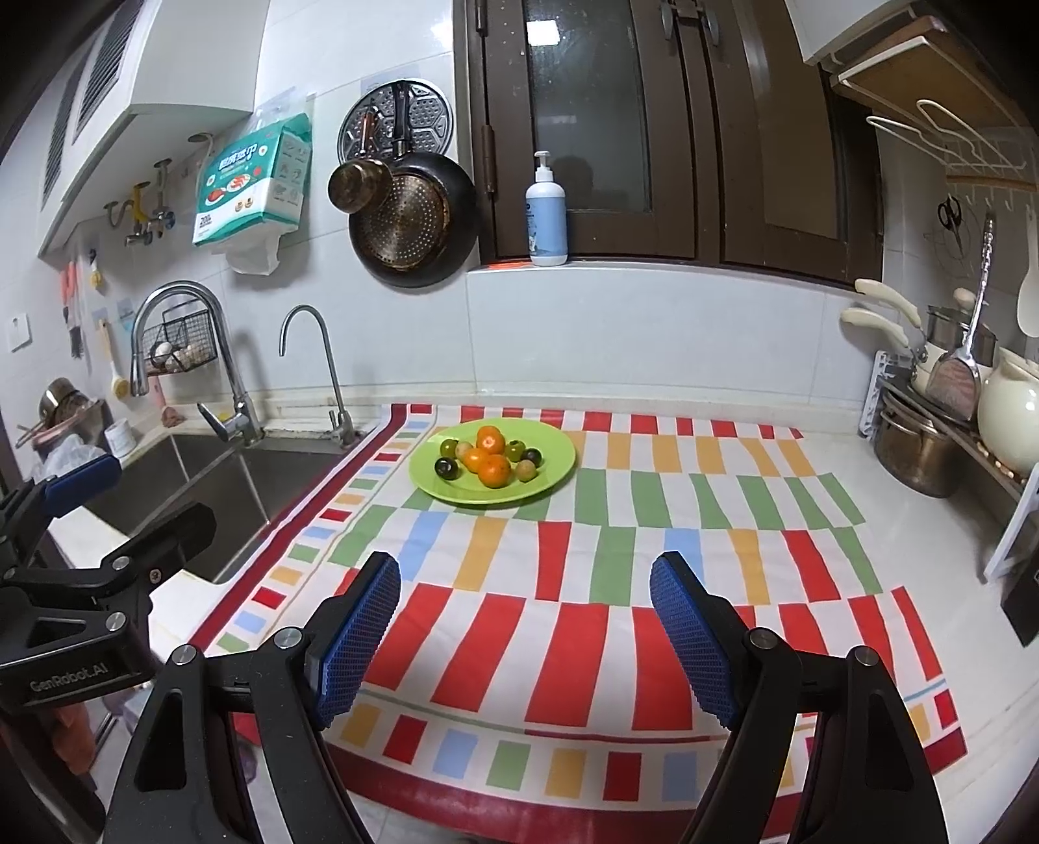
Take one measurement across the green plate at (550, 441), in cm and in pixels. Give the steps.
Real size ≈ 21.9 cm
Edge pixels: (409, 465), (575, 457)
Size in pixels = sqrt((575 - 409)^2 + (465 - 457)^2) = 166 px
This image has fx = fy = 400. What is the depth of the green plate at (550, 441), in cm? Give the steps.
Depth = focal length * real size / size in pixels = 400 * 21.9 / 166 = 52.8 cm
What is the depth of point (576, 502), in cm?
45.5
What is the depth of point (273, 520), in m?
0.443
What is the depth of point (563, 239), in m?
0.549
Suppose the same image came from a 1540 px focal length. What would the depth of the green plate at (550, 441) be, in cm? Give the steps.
Depth = focal length * real size / size in pixels = 1540 * 21.9 / 166 = 203.2 cm
